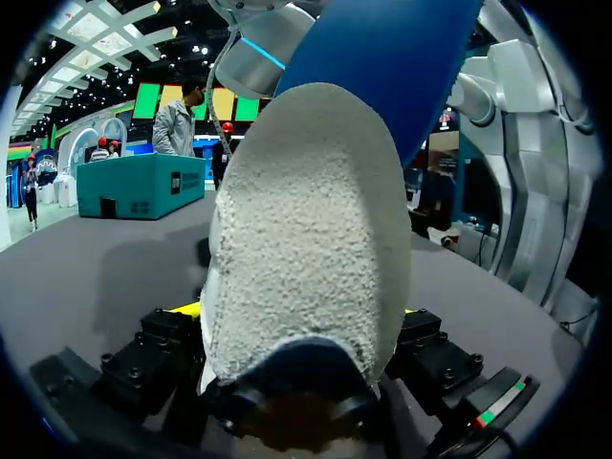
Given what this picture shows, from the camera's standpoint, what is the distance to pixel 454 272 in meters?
0.243

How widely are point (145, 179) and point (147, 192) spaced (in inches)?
1.12

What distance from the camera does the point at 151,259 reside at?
0.198m

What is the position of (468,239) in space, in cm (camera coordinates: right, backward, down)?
(95.3, -84.9, 6.0)

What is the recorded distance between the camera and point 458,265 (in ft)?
0.889

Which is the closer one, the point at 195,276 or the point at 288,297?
the point at 288,297

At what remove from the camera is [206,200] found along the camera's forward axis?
0.624m

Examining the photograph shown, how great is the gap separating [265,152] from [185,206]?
541 mm

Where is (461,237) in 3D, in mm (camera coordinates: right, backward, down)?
(947, -904, 51)

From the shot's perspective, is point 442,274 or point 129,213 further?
point 129,213

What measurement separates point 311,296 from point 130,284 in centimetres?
19.6

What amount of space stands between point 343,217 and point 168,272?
205mm

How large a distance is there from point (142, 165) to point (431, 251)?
1.991 ft

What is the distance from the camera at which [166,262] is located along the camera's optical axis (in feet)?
0.654

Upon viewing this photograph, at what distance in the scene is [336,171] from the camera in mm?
55

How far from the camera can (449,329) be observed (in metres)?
0.125

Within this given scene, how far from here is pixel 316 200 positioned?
55 millimetres

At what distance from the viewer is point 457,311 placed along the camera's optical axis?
14.9 cm

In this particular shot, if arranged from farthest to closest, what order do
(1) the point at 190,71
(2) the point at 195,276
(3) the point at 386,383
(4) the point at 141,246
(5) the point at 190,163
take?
(1) the point at 190,71 → (5) the point at 190,163 → (4) the point at 141,246 → (2) the point at 195,276 → (3) the point at 386,383

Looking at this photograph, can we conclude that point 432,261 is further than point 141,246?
Yes

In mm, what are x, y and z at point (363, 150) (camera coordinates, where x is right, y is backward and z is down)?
(19, -56, -24)

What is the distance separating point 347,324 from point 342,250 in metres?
0.021

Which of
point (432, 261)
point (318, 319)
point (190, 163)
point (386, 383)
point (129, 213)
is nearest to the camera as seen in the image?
point (318, 319)
